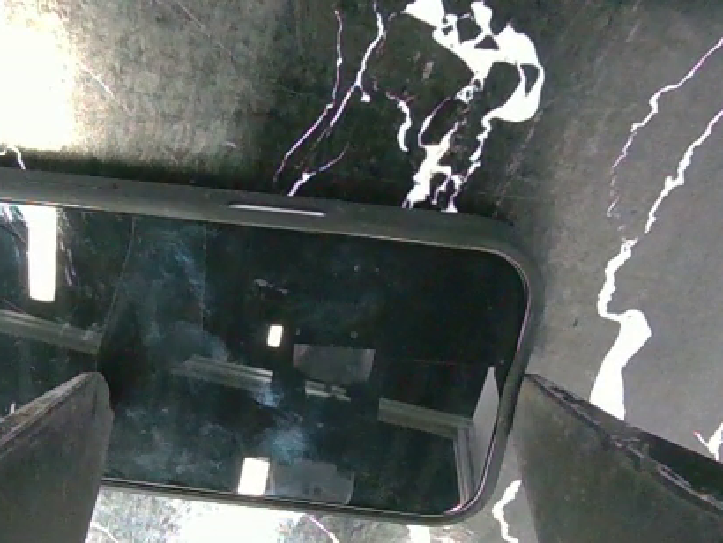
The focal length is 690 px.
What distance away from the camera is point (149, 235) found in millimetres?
138

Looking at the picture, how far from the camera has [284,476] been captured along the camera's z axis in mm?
162

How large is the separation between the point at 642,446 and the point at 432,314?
5.3 centimetres

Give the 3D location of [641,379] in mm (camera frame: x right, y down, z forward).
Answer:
(63, 25, 160)

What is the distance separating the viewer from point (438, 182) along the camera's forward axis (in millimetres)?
142

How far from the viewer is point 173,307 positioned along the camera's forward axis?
0.472 feet

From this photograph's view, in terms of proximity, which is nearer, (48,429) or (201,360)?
(48,429)

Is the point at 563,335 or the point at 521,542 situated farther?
the point at 521,542

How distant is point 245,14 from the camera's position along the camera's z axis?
0.13 m

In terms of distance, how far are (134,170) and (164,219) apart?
0.01 metres

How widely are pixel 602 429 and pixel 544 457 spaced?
0.02 m

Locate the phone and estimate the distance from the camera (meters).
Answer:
(170, 341), 0.147 meters

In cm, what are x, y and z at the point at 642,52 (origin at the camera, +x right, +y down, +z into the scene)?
(5.2, -4.0, 13.2)

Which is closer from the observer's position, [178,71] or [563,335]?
[178,71]

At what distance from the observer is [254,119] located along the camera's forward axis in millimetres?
136

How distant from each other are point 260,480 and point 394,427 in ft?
0.12

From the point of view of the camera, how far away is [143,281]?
0.14 m

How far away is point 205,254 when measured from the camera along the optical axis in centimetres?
13.9
